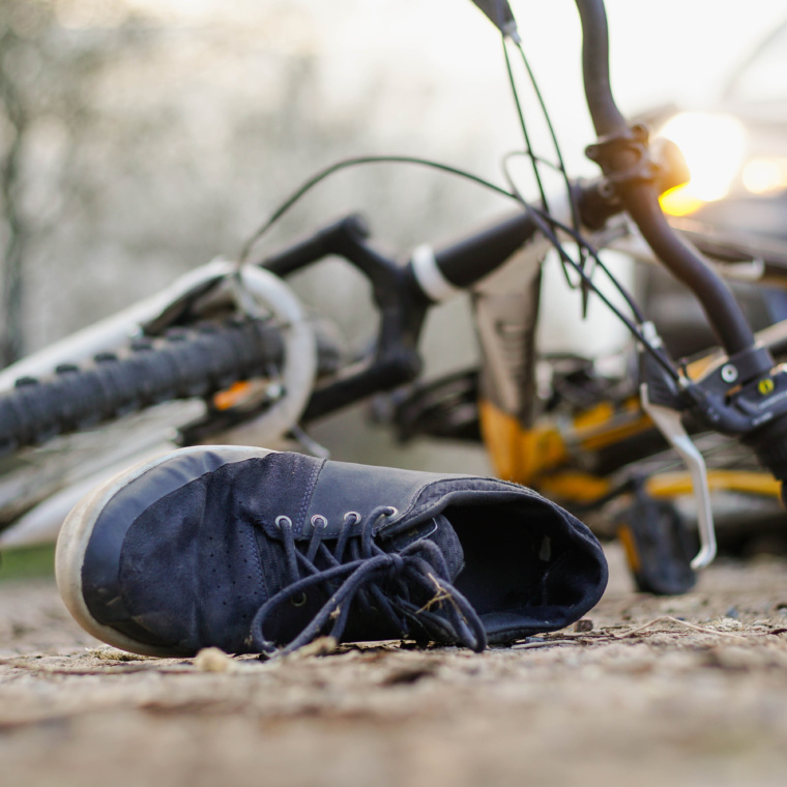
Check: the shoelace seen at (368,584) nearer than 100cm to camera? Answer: Yes
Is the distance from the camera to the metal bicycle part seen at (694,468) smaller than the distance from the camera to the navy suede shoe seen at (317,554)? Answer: No
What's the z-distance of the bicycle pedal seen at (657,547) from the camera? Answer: Somewhere near 97.9cm.
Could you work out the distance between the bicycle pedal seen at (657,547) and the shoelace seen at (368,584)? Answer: My estimate is 47.0cm.
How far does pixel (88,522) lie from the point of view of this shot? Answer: Maybe 55.0cm.
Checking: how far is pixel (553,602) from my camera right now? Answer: 62.6cm or so.
